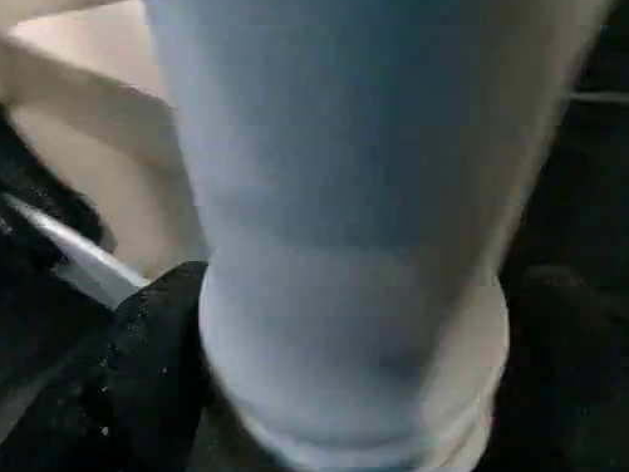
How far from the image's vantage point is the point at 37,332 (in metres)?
0.172

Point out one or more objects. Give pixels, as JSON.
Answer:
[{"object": "upright leg", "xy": [352, 196]}]

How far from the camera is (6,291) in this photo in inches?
7.23

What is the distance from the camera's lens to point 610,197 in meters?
0.231

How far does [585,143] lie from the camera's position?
26.1cm

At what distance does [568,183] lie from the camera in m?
0.238

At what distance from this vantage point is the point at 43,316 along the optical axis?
177mm

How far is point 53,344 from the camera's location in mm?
169
